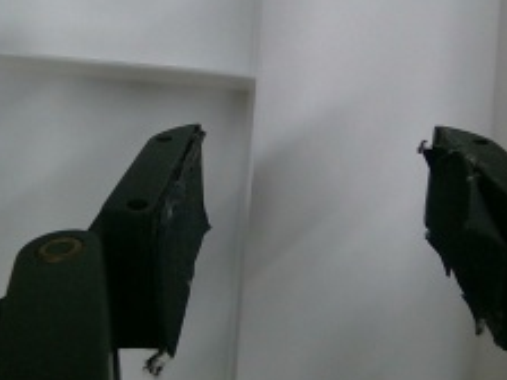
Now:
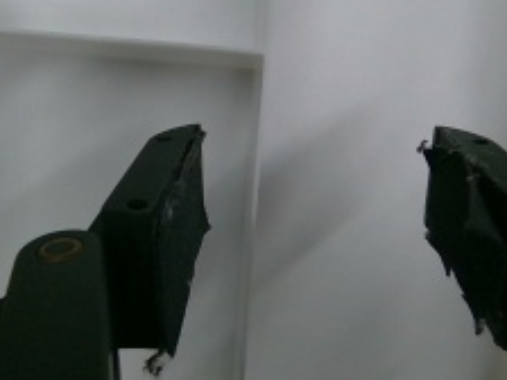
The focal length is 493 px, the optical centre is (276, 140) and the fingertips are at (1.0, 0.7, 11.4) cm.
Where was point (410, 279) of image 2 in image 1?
[397, 280]
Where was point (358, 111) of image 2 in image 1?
[345, 118]
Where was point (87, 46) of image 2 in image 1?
[94, 69]
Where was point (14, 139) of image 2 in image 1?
[25, 151]
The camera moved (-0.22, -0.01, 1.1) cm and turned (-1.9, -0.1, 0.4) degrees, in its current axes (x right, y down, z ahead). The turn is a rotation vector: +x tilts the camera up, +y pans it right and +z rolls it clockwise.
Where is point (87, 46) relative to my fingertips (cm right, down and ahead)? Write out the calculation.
In image 1: (94, 69)
Lens distortion: small
Corrected for the turn = (94, 69) rotated by (1.9, 0.1, -0.4) degrees = (93, 54)
Parallax in y = 54 − 46 = 8 px, too small to triangulate
Depth by eye ≈ 12.1 cm
Right of the camera = (x − centre x) × depth ÷ focal length = (87 − 276) × 12.1 ÷ 493 = -4.6 cm
Down from the camera = (y − centre y) × depth ÷ focal length = (46 − 140) × 12.1 ÷ 493 = -2.3 cm
From the fingertips = (right, down, depth) − fingertips = (-4.6, -2.3, 12.1) − (1.0, 0.7, 11.4) = (-5.6, -3.0, 0.7) cm
Between the fingers? no
